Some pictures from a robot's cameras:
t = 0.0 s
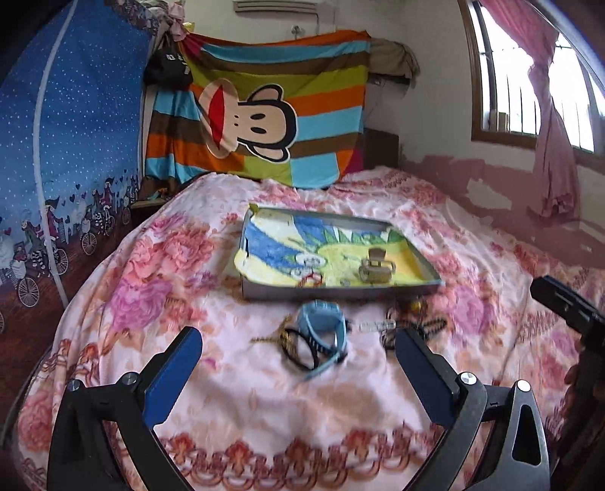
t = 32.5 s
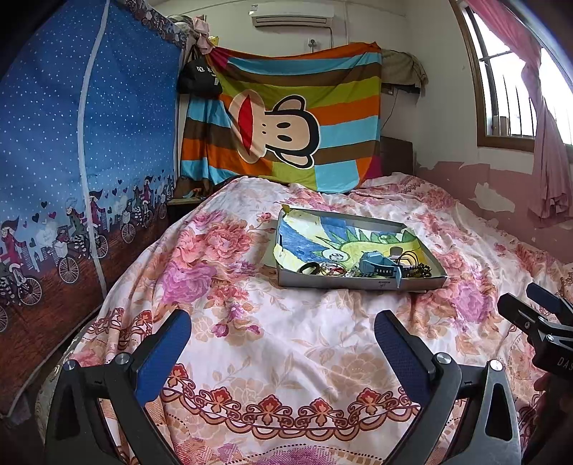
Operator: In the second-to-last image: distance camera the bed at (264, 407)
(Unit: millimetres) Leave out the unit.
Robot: 170
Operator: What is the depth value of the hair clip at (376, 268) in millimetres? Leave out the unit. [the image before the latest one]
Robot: 368
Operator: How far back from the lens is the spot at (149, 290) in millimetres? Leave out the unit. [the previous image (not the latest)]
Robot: 290
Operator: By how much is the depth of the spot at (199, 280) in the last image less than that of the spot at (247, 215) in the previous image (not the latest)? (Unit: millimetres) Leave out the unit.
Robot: 125
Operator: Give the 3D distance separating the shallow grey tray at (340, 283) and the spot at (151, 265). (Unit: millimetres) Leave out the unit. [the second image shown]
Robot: 347
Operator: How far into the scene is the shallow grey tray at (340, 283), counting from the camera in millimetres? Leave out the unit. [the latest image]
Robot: 347
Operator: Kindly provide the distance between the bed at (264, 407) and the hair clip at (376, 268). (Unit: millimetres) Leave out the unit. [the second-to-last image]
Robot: 277
